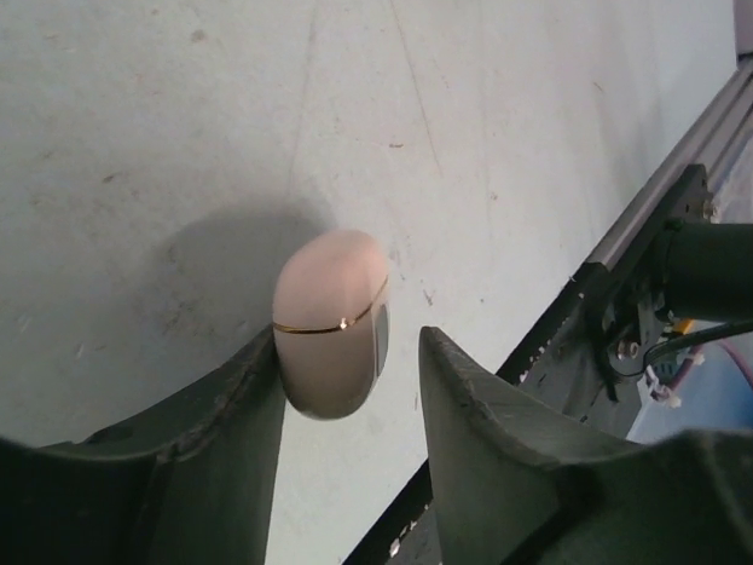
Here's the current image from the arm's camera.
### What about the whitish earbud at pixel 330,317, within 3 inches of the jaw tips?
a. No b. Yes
b

